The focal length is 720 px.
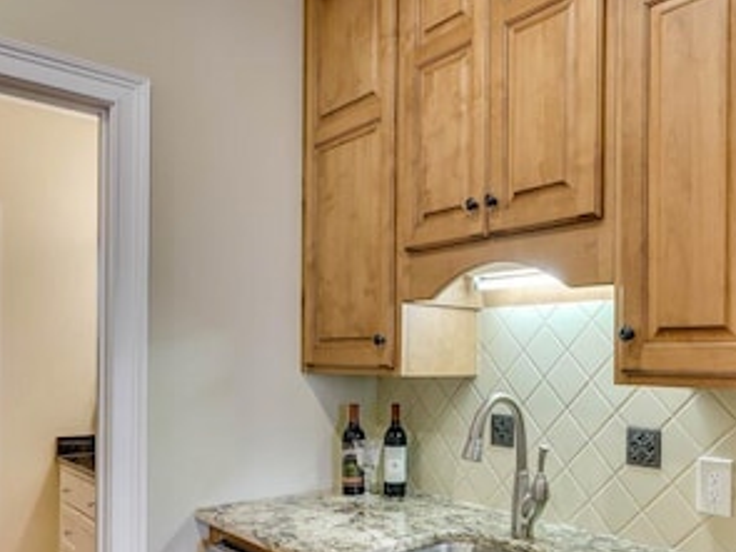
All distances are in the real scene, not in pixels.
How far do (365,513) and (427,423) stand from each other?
41cm

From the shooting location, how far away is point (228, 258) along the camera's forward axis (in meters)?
2.28

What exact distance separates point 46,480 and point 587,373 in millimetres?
3233

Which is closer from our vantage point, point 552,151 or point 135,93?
point 552,151

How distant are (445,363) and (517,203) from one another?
2.05 feet

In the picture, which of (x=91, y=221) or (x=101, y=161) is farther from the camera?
(x=91, y=221)

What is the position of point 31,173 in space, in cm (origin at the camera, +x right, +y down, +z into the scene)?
(-169, -49, 409)

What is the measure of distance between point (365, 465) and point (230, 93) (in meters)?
1.24

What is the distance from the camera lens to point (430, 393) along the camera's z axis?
2.32m

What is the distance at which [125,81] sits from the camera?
7.05 feet

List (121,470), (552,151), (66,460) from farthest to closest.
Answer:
(66,460), (121,470), (552,151)

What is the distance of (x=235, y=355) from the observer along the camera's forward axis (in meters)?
2.26

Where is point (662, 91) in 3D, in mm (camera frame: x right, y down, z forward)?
(551, -339, 1316)

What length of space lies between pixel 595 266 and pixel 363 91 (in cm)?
102

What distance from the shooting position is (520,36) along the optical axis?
1669 millimetres

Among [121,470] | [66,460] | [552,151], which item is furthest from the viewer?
[66,460]

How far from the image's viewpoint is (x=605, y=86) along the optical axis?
1.45 m

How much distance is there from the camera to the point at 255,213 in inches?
92.3

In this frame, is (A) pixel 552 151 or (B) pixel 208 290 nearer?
(A) pixel 552 151

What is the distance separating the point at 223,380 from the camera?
223cm

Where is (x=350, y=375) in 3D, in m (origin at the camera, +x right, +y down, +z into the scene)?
(-0.05, 0.34, 2.39)

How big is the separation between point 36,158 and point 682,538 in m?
3.74

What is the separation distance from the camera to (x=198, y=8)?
2312 mm
